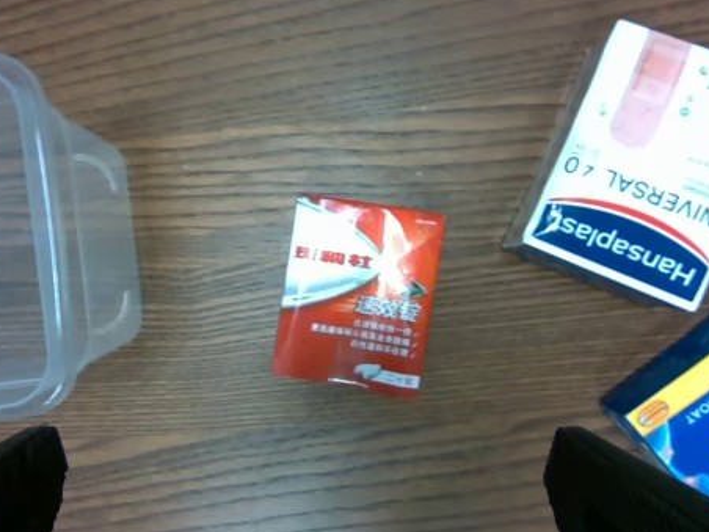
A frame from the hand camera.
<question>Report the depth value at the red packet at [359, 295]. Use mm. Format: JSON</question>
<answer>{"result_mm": 237}</answer>
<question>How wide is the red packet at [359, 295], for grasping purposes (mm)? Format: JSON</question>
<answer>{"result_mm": 69}</answer>
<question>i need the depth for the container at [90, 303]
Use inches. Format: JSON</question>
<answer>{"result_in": 8.5}</answer>
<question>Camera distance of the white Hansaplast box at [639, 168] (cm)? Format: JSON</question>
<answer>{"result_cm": 21.8}</answer>
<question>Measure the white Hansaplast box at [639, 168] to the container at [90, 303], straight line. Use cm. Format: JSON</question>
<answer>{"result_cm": 24.3}</answer>
